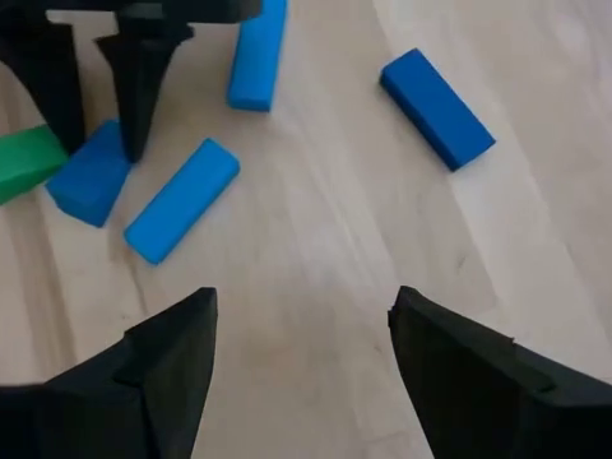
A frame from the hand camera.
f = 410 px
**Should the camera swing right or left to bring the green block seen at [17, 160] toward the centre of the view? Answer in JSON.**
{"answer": "left"}

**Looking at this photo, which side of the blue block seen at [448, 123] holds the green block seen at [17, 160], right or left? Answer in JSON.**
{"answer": "left"}

